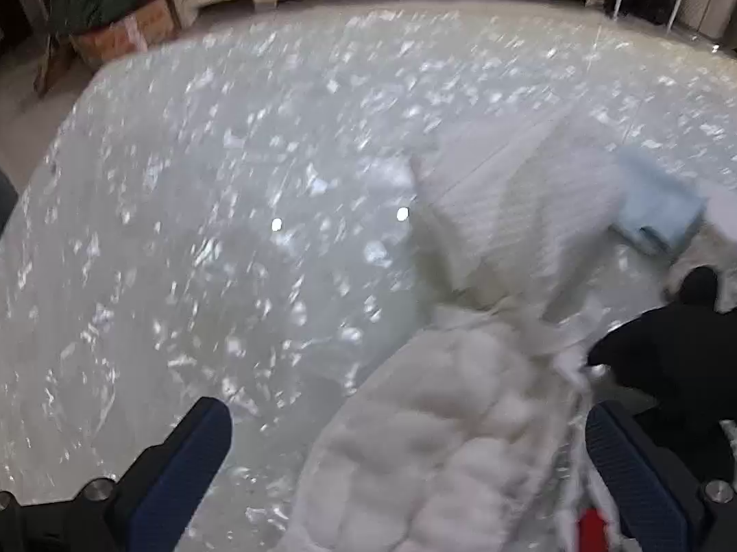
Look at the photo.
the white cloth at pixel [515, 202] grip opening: 10 cm
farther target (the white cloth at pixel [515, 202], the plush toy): the white cloth
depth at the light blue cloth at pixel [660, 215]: 24 cm
